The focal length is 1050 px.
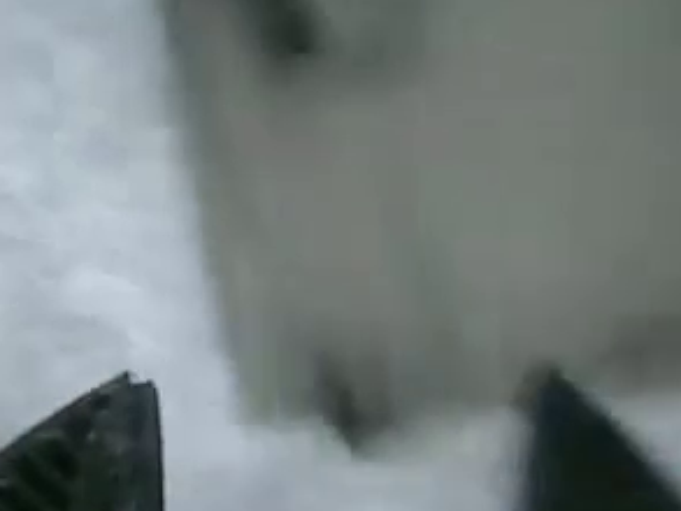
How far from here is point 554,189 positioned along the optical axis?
177mm

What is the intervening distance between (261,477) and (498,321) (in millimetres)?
53

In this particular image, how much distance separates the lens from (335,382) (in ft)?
0.622

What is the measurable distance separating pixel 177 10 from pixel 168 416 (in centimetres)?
7.4

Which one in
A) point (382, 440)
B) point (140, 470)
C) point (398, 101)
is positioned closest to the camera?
point (140, 470)

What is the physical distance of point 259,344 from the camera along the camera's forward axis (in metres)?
0.185

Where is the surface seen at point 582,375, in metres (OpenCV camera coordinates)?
(0.043, 0.021, 0.193)

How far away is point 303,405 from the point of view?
0.191 metres

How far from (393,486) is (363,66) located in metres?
0.081

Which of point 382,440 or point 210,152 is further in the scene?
point 382,440

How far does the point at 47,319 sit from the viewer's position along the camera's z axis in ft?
0.587

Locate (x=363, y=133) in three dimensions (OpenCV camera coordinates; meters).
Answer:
(0.004, -0.019, 0.170)

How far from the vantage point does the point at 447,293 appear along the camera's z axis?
18.4 cm

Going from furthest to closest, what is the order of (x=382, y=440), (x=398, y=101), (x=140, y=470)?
(x=382, y=440), (x=398, y=101), (x=140, y=470)

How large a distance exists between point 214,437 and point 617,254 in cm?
7.7

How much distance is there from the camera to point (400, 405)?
0.193 meters

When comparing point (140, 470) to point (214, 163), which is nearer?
point (140, 470)

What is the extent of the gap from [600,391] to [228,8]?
95 mm

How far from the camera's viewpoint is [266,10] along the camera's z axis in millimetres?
160

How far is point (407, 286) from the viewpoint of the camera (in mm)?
182

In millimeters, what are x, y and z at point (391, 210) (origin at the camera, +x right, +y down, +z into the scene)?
(8, -7, 176)
